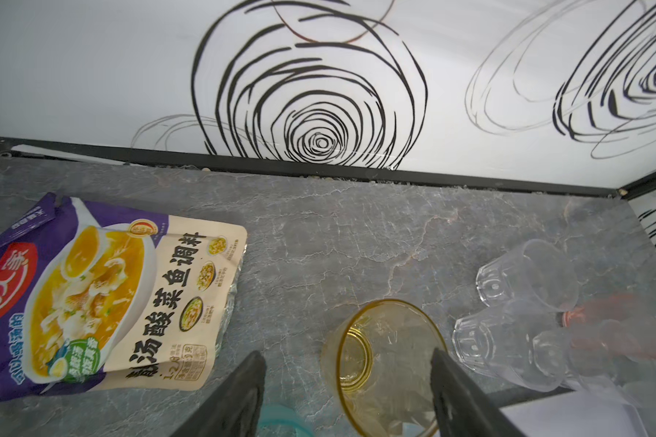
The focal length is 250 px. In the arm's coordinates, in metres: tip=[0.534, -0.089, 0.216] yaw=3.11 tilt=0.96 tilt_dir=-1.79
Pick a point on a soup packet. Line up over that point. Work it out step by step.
Soup packet: at (118, 280)
Where the gripper would land: (300, 354)
Error right in the image: about -0.183 m
Error up in the image: about 0.060 m
Image right, in the arm's axes = (cos(yaw), sin(yaw)) = (cos(3.11), sin(3.11)) = (-1.000, 0.032)
Image up, in the arm's axes = (-sin(yaw), cos(yaw)) = (-0.032, -1.000)
Move = error right * image right + error up * image up = -0.183 * (-1.000, 0.032) + 0.060 * (-0.032, -1.000) = (0.181, -0.066) m
New position = tip + move = (0.534, -0.089) + (0.181, -0.066) = (0.715, -0.155) m
Distance to move = sqrt(0.181^2 + (-0.066)^2) = 0.193 m
Already lined up (within 0.02 m)? 0.193 >= 0.02, so no
